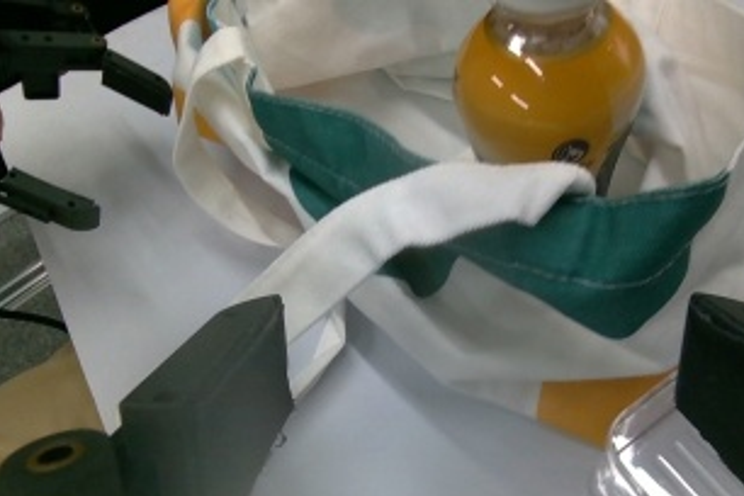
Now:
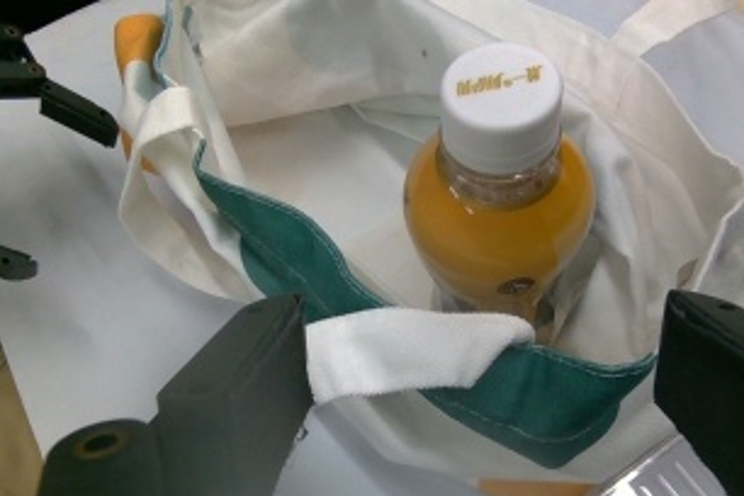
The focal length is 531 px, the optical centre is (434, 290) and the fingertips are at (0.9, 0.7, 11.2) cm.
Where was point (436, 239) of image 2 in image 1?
[488, 111]
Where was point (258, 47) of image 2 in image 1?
[301, 8]
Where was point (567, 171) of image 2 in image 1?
[617, 31]
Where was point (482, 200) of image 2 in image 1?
[534, 54]
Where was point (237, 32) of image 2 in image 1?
[280, 0]
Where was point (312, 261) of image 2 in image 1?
[364, 156]
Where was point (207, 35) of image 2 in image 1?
[253, 9]
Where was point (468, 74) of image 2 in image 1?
out of view
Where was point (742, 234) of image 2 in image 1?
out of view
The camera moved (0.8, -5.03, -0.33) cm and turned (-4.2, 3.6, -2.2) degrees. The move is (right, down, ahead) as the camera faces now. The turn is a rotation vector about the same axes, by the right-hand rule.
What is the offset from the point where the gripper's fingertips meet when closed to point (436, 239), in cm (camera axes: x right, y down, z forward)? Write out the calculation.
In image 1: (488, 111)
Lens distortion: small
Corrected for the turn = (488, 111) rotated by (4.2, -3.6, 2.2) degrees = (463, 69)
Disparity in y = 69 - 239 = -170 px
Pixels from centre = 69 - 290 = -221 px
Depth = (focal length * move down - pixels from centre * move ahead) / disparity = (531 * (-5.03) - (-221) * (-0.33)) / (-170) = (-2670.93 - 72.93) / (-170) = -2743.86 / (-170) = 16.1 cm
Right of the camera = (x - centre x) * depth / focal length = (436 - 434) * 16.1 / 531 = 0.1 cm
Down from the camera = (y - centre y) * depth / focal length = (239 - 290) * 16.1 / 531 = -1.5 cm
From the fingertips = (right, down, depth) - fingertips = (0.1, -1.5, 16.1) - (0.9, 0.7, 11.2) = (-0.8, -2.2, 4.9) cm
Is that point where the fingertips would close? no
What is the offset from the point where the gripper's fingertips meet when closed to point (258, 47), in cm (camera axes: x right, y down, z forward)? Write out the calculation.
In image 1: (301, 8)
Lens distortion: small
Corrected for the turn = (301, 8) rotated by (4.2, -3.6, 2.2) degrees = (271, -56)
Disparity in y = -56 - 47 = -103 px
Pixels from centre = -56 - 290 = -346 px
Depth = (focal length * move down - pixels from centre * move ahead) / disparity = (531 * (-5.03) - (-346) * (-0.33)) / (-103) = (-2670.93 - 114.18) / (-103) = -2785.11 / (-103) = 27.0 cm
Right of the camera ≈ -9.0 cm
Down from the camera ≈ -12.5 cm
From the fingertips = (right, down, depth) - fingertips = (-9.0, -12.5, 27.0) - (0.9, 0.7, 11.2) = (-9.9, -13.2, 15.8) cm
Is that point where the fingertips would close? no
